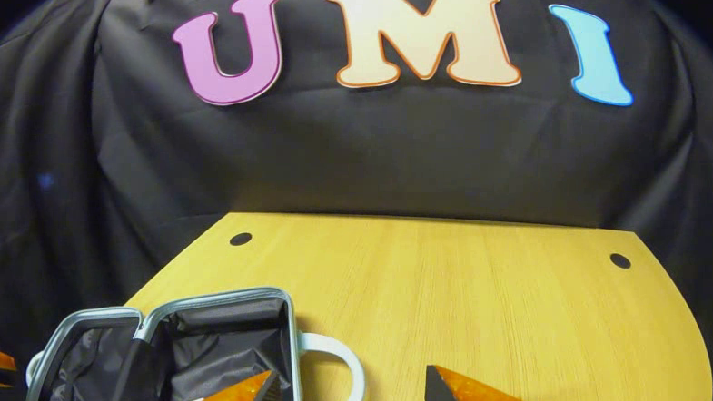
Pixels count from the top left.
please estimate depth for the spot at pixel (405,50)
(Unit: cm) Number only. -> 51.6
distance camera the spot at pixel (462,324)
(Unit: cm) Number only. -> 37.1
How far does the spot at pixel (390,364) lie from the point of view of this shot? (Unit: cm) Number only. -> 31.5
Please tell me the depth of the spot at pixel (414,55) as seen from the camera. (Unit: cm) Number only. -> 51.7
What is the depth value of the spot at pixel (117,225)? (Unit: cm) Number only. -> 78.8
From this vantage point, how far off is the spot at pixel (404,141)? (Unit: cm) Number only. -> 59.9
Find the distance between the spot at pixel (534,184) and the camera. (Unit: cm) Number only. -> 57.8
